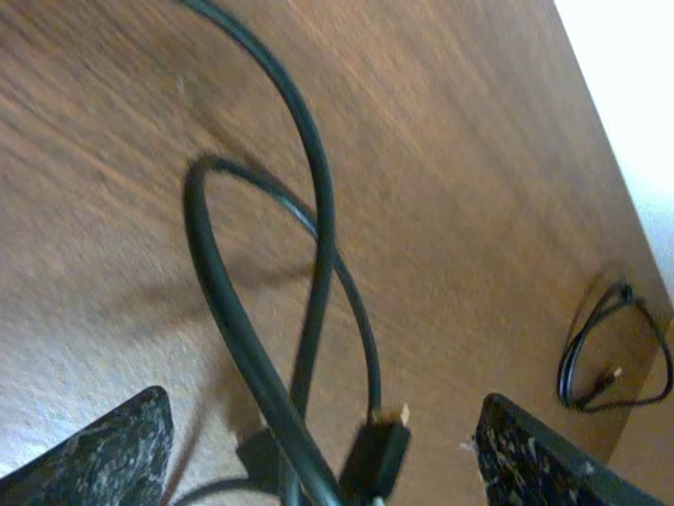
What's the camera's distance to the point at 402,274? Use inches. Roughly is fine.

roughly 10 inches

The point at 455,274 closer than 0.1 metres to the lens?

no

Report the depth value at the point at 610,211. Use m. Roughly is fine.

roughly 0.42 metres

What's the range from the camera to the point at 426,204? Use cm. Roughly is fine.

roughly 26 centimetres

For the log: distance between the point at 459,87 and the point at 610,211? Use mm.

roughly 252 millimetres

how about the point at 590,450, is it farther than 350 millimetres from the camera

yes

